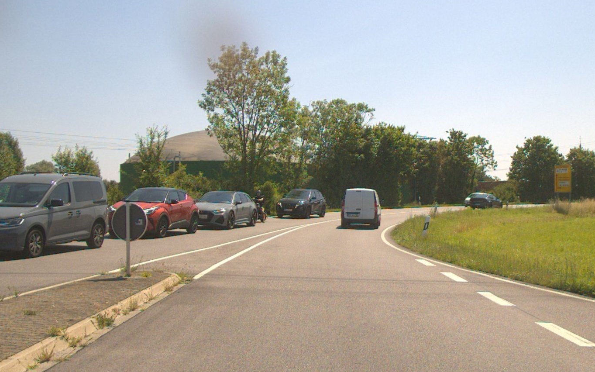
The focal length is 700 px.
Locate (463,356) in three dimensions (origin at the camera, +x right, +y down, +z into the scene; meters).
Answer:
(1.64, 1.61, 6.86)

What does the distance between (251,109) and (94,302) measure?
36473 millimetres

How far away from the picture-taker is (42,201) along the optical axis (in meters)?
16.4

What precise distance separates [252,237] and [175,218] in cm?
260

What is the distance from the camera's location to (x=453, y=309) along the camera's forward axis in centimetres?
975

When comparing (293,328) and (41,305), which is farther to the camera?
(41,305)

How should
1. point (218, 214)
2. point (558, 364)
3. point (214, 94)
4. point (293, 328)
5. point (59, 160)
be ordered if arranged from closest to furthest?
point (558, 364)
point (293, 328)
point (218, 214)
point (59, 160)
point (214, 94)

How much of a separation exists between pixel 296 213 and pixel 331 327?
3158 cm

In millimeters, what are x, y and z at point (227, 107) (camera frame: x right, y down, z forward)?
(-4603, -4918, 47021)

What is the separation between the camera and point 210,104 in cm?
4440

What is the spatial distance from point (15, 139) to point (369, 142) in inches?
1217

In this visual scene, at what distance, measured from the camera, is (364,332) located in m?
7.97

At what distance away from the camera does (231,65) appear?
43.8m

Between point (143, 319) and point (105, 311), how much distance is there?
0.48 m

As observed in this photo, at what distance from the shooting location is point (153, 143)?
116 feet

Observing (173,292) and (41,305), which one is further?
(173,292)

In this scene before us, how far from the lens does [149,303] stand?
32.5 ft

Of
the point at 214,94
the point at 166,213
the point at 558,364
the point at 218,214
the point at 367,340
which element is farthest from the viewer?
the point at 214,94

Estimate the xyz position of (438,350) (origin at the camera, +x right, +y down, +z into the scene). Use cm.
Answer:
(138, 154, 684)

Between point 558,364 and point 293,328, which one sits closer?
point 558,364

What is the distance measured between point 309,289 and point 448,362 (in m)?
5.19

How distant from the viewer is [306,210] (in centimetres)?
3998

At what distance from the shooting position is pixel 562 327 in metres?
8.52
